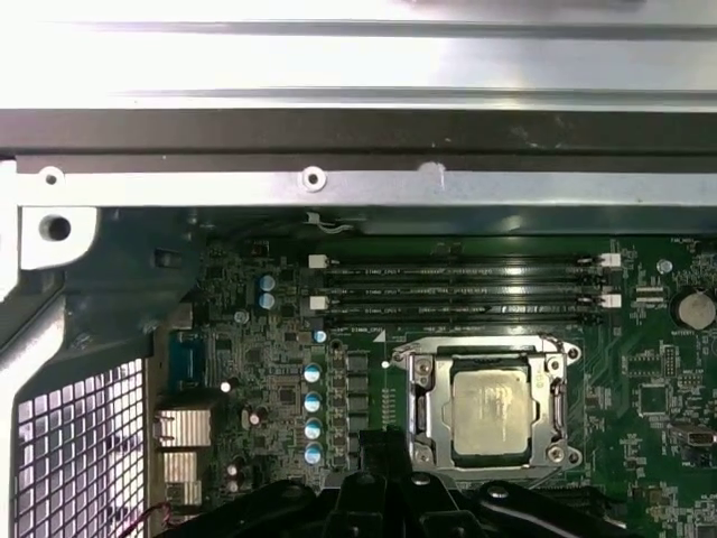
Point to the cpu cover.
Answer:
[424, 406]

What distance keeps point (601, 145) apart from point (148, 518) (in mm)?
223

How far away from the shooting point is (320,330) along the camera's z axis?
21.8 cm

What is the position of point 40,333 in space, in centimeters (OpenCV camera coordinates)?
(-7.0, 1.3, 9.8)

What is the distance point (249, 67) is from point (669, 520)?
344 millimetres

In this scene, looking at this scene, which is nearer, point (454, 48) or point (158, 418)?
point (158, 418)

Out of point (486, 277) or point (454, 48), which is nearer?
point (486, 277)

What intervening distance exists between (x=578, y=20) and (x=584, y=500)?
27.3 centimetres

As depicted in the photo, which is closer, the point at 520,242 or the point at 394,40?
the point at 520,242

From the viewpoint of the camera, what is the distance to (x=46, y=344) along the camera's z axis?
98mm

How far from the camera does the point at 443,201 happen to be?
86mm

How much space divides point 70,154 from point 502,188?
8.4 centimetres

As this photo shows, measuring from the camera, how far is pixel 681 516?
238mm

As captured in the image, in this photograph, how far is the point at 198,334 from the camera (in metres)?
0.23

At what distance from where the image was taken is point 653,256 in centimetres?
23.9

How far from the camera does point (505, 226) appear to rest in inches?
8.44

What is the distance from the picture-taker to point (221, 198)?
8.5 centimetres

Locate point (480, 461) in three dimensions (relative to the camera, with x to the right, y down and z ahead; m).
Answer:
(0.064, 0.097, 0.230)
